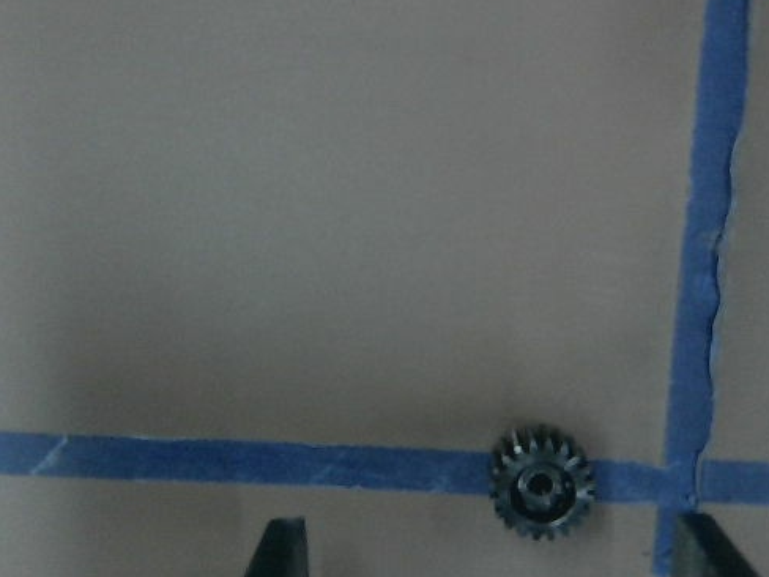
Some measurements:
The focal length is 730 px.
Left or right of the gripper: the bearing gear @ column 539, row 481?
Right.
